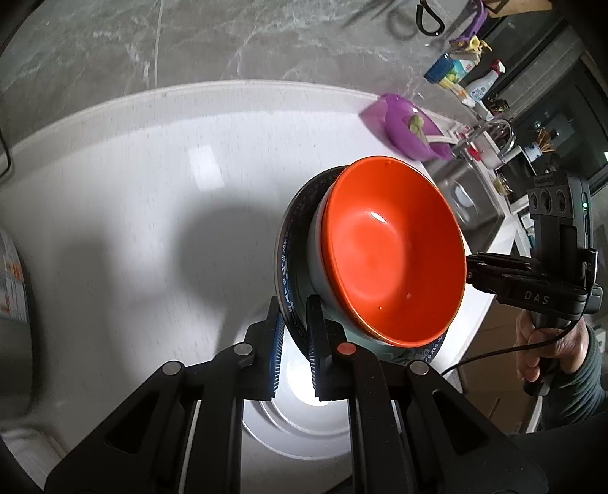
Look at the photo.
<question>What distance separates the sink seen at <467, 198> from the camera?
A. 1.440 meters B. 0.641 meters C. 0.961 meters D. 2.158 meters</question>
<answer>C. 0.961 meters</answer>
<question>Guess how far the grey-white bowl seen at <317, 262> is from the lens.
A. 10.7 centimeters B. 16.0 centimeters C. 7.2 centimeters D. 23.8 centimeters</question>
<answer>A. 10.7 centimeters</answer>
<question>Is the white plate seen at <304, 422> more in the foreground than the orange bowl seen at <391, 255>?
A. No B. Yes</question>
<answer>A. No</answer>
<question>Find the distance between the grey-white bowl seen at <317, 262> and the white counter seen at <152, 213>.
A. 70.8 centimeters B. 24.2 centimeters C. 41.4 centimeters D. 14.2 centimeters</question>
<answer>B. 24.2 centimeters</answer>
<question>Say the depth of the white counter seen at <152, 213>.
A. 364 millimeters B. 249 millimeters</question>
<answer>B. 249 millimeters</answer>
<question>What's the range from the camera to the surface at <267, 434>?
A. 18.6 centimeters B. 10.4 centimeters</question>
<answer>A. 18.6 centimeters</answer>
